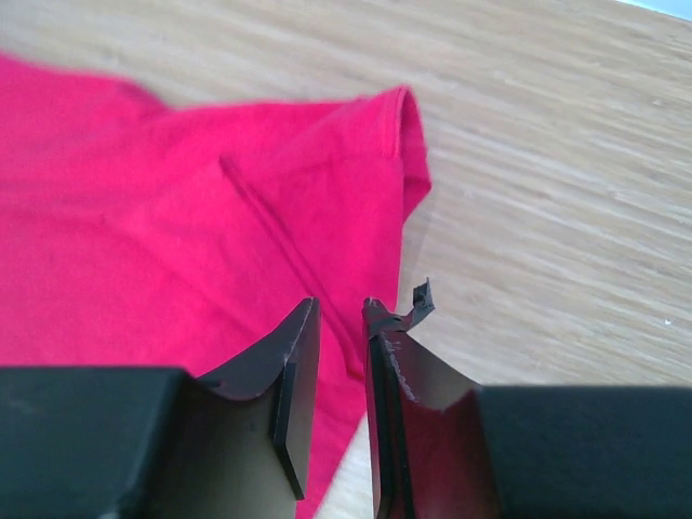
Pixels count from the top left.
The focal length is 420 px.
how far is point x=357, y=397 from point x=50, y=244 in real life
A rough figure will do. Reply in plain English.
The vector from point x=50, y=244 to point x=357, y=397 has a length of 23 cm.
camera to point x=349, y=261 distance pls
A rough figure will do. Reply in plain English.
Relative to the camera, point x=349, y=261 sits at a depth of 28 cm.
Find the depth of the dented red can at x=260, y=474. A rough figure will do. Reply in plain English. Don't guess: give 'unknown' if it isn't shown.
unknown
